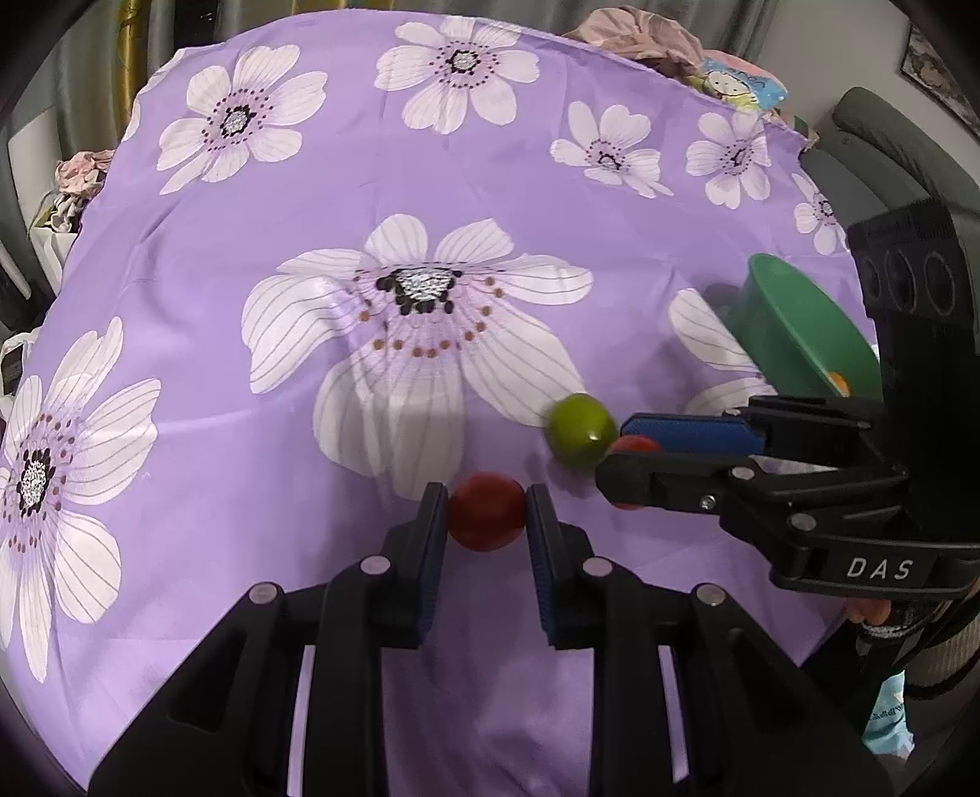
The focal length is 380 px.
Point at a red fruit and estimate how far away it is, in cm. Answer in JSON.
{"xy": [487, 512], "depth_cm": 11.5}
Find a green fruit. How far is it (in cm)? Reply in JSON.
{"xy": [580, 431], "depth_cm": 17.6}
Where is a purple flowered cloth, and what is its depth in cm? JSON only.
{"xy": [307, 203], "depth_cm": 29.3}
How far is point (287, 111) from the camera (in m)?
0.334
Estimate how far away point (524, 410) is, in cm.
20.9
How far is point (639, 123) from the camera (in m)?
0.499
